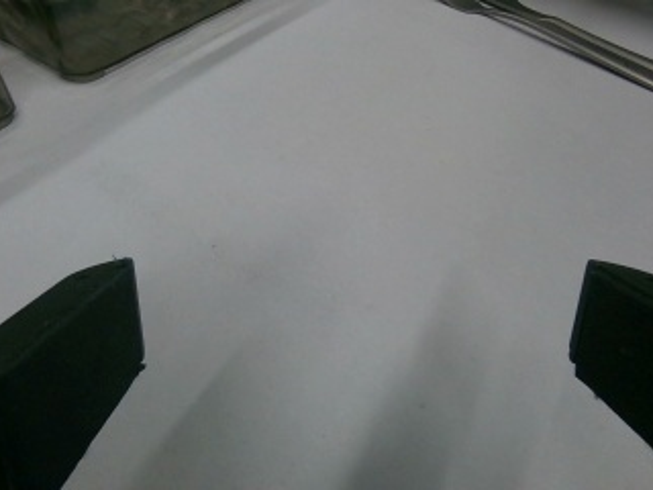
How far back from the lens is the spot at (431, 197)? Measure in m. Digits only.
0.181

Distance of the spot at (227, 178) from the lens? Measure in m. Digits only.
0.169

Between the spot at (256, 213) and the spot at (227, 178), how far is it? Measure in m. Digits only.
0.020

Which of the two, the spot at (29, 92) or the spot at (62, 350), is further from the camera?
spot at (29, 92)

